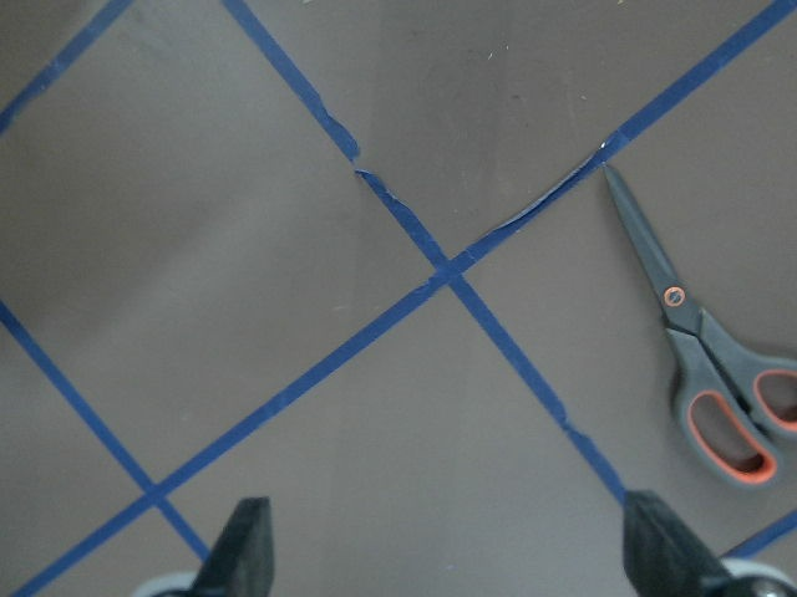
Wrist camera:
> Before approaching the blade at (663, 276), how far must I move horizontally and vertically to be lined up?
131 mm to the right, then 52 mm up
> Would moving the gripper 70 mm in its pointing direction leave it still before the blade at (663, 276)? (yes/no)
yes
